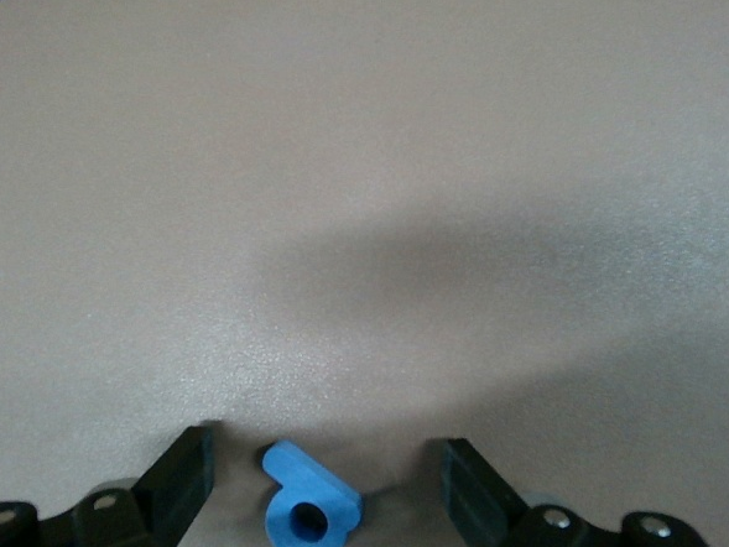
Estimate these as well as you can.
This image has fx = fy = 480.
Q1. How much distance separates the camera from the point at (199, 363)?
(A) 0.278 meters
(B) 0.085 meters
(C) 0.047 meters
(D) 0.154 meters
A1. (D)

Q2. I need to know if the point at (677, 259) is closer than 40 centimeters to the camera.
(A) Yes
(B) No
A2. (A)

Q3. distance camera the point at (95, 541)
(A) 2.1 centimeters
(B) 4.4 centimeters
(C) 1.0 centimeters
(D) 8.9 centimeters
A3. (D)

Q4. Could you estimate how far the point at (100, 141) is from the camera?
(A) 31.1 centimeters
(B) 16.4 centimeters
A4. (B)

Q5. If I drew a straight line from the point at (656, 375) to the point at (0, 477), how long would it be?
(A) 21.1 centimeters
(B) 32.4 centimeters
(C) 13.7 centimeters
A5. (A)

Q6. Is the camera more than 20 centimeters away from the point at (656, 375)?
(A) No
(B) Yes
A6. (A)

